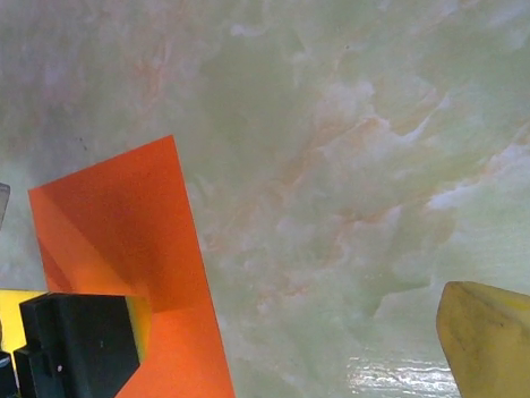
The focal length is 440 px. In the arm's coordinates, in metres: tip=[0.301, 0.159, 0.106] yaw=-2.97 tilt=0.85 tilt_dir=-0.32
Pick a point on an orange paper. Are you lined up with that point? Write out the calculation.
Orange paper: at (113, 221)
Going straight down, the gripper lands at: (401, 221)
Gap right in the image ≈ -0.184 m
Gap up in the image ≈ -0.029 m
Image right, in the arm's axes = (cos(yaw), sin(yaw)) = (cos(-2.97), sin(-2.97)) = (-0.985, -0.171)
Image up, in the arm's axes = (-sin(yaw), cos(yaw)) = (0.171, -0.985)
Move = gap right × image right + gap up × image up = -0.184 × (-0.985, -0.171) + (-0.029) × (0.171, -0.985) = (0.176, 0.060) m
Target = tip + move = (0.301, 0.159) + (0.176, 0.060) = (0.477, 0.219) m
Distance to move = √(0.176² + 0.060²) = 0.186 m
Lined up (within 0.02 m)? 0.186 ≥ 0.02, so no
